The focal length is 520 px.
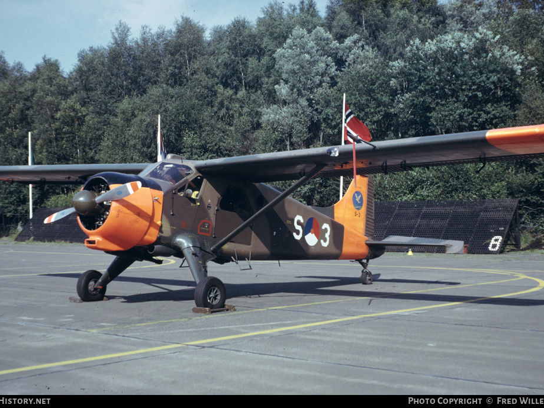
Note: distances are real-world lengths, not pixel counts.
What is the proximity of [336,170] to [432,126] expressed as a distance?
37.0 metres

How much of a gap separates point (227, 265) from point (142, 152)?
36582 millimetres

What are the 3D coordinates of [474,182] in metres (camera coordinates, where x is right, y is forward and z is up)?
(13.62, 34.68, 1.43)

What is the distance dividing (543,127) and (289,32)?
222ft

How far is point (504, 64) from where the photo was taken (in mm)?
43105

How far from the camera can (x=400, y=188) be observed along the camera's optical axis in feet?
121

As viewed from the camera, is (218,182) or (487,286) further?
(487,286)

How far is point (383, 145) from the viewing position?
9.88 metres

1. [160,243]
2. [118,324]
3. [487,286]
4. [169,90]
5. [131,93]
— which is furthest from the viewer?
[131,93]

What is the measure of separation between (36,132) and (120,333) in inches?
2556

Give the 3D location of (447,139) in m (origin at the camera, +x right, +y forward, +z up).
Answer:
(3.15, 9.27, 1.16)

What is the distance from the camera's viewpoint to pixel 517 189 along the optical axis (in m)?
34.3

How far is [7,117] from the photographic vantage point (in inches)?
2801

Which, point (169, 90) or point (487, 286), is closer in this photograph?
point (487, 286)

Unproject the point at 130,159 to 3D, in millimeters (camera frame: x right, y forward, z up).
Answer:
(-14866, 54457, 4667)

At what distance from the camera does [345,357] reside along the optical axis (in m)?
5.99

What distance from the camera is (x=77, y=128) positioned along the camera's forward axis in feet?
210

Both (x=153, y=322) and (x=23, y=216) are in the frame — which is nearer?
(x=153, y=322)

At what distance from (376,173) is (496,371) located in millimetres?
6781

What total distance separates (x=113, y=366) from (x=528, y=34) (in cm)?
5854

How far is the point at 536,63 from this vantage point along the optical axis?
46447 millimetres

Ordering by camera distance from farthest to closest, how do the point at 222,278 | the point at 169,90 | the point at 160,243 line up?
the point at 169,90 > the point at 222,278 > the point at 160,243

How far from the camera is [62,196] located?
4749 centimetres
